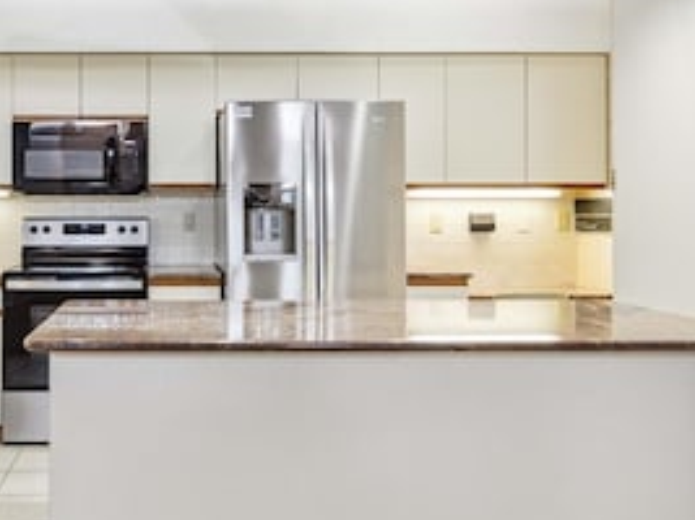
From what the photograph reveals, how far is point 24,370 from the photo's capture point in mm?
4040

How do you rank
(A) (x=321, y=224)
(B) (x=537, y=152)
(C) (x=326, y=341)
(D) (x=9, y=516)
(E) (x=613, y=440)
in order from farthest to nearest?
(B) (x=537, y=152) > (A) (x=321, y=224) > (D) (x=9, y=516) > (E) (x=613, y=440) > (C) (x=326, y=341)

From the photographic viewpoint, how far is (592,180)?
4.97 metres

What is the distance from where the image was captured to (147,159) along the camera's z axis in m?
4.34

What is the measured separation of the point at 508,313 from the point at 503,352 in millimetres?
488

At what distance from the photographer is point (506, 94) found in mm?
4843

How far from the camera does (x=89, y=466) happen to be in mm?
2268

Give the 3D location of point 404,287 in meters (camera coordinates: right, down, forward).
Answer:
(0.26, 0.13, 4.34)

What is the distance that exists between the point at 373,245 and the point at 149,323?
2013mm

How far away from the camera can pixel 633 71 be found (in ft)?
10.0

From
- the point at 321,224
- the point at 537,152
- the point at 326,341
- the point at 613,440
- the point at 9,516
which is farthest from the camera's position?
the point at 537,152

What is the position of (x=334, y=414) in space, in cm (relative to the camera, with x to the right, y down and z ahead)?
(-5, 44, 244)

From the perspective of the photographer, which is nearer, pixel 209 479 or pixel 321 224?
pixel 209 479

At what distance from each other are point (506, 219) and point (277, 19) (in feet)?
6.16

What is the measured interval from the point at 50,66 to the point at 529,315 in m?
2.88

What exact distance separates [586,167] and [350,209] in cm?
153

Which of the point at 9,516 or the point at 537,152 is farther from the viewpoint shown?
the point at 537,152

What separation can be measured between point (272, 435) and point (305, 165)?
6.51 feet

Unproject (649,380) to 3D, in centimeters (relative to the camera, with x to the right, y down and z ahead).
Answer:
(83, 34, 264)

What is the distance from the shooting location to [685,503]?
2.70m

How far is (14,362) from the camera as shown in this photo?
402cm

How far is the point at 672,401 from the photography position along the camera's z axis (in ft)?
8.73
